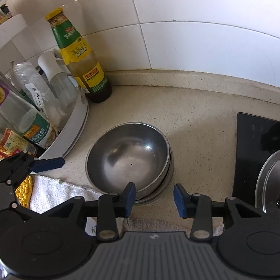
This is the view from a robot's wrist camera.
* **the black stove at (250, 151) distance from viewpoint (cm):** 25
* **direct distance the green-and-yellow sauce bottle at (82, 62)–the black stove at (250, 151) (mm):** 388
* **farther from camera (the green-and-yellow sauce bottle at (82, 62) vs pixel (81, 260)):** green-and-yellow sauce bottle at (82, 62)
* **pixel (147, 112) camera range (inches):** 14
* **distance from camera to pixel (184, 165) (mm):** 280
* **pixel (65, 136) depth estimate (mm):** 330
